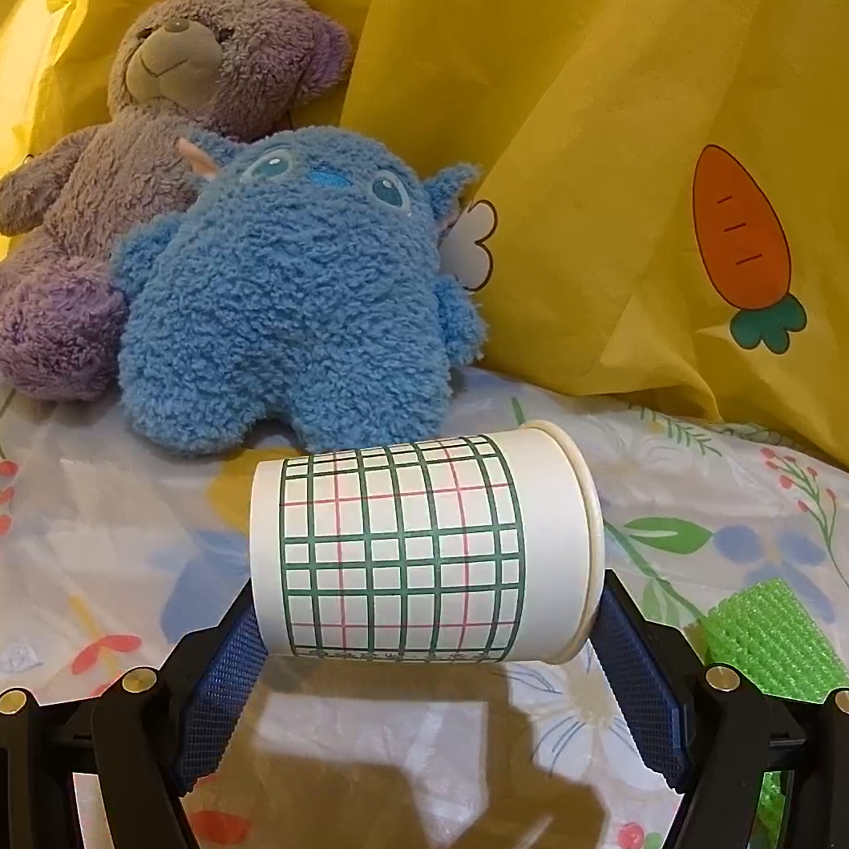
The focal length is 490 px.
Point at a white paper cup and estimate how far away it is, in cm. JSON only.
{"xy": [461, 547], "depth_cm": 10.1}
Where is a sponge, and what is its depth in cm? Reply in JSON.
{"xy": [764, 633], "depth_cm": 15.8}
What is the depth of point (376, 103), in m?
0.250
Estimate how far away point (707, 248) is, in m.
0.280
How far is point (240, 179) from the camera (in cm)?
20.8
